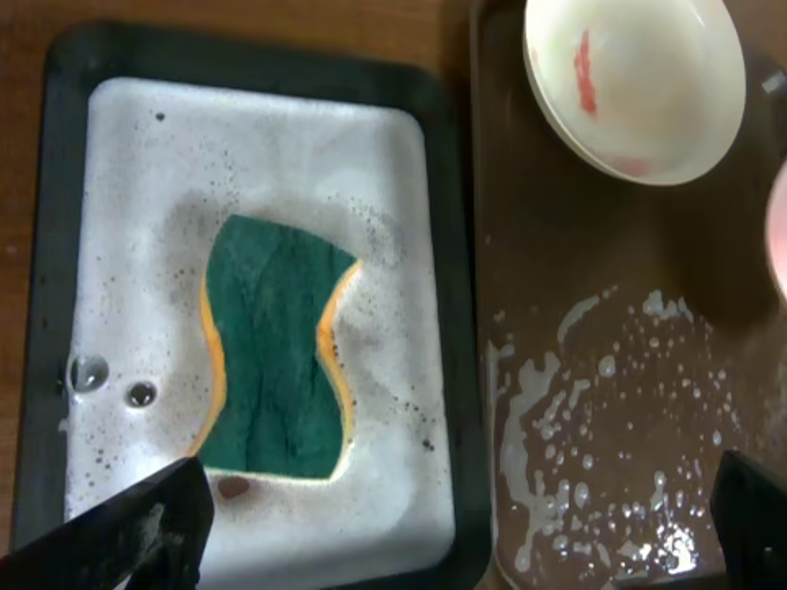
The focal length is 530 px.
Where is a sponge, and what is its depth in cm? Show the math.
Location: (274, 343)
Endpoints: (266, 472), (284, 226)
Size in pixels = sqrt((284 - 266)**2 + (472 - 226)**2) = 247 px
True size ~ 11.0 cm
Depth = focal length * true size / size in pixels = 530 * 11.0 / 247 = 23.6 cm
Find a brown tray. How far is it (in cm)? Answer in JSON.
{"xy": [628, 343], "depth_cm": 35.0}
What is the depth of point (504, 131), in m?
0.349
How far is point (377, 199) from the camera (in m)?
0.305
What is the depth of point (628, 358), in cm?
34.8
